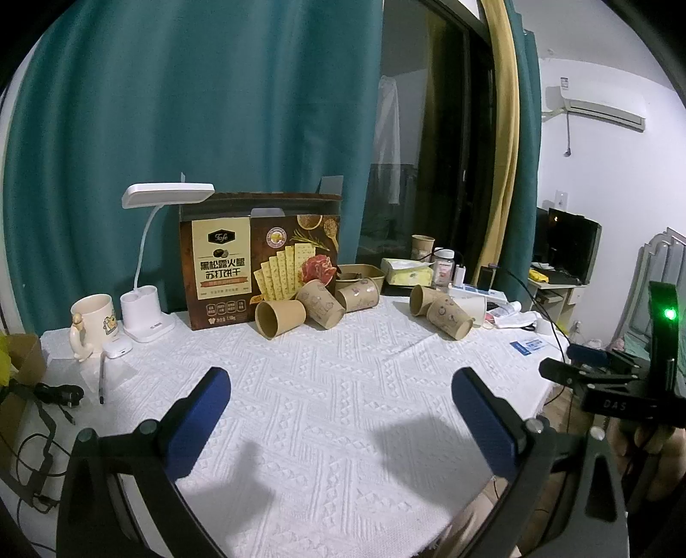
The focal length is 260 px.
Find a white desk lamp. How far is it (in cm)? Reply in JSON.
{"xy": [141, 309], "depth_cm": 40.9}
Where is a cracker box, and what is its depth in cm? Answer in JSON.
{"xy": [262, 258], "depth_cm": 49.4}
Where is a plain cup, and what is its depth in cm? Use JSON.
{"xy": [279, 318], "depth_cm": 45.7}
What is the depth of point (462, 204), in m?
1.16
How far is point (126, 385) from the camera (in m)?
0.29
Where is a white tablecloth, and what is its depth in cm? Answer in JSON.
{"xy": [343, 408], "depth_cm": 33.6}
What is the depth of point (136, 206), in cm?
26.5
